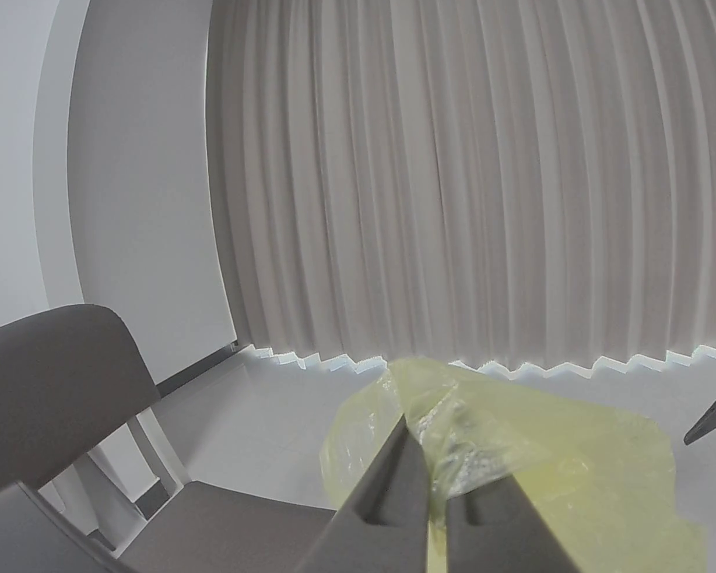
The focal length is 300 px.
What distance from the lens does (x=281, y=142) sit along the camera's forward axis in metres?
1.65

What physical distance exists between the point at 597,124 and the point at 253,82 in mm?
1940

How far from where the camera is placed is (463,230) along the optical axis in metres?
1.30

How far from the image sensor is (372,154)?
1.39 m

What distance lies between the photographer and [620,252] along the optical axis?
98.4 centimetres

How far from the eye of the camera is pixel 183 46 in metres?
1.60

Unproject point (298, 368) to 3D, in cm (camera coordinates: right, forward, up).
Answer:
(-37.7, 191.4, -51.0)

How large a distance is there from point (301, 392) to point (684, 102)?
2.34m

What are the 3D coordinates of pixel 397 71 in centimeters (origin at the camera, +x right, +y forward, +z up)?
(14.8, 121.5, 101.8)

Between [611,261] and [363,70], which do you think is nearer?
[611,261]

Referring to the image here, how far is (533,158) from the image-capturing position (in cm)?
106.6

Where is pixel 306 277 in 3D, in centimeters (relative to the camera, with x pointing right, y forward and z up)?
(-29.5, 175.0, 5.0)

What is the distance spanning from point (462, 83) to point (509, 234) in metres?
0.73

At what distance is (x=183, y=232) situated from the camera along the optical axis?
6.009 ft

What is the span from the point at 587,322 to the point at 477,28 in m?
1.49

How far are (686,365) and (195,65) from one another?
3.45m

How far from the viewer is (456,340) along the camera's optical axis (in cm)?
150.0

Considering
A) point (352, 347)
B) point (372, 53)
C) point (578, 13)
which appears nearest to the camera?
point (578, 13)

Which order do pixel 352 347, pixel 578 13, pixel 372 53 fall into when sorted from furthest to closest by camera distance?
1. pixel 352 347
2. pixel 372 53
3. pixel 578 13

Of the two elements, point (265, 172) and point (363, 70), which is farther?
point (265, 172)

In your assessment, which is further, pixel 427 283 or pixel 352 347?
pixel 352 347

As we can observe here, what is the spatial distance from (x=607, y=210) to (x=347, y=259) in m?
1.30

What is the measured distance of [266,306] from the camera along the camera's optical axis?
1978 millimetres
